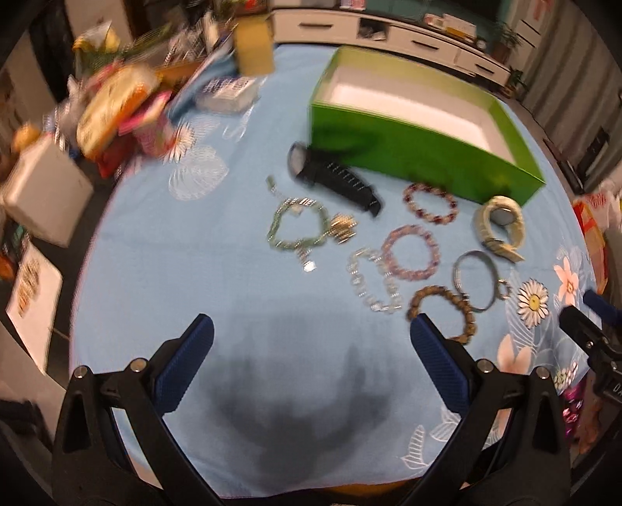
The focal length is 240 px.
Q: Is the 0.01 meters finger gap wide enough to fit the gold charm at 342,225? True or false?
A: False
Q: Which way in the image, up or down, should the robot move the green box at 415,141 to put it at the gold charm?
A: Down
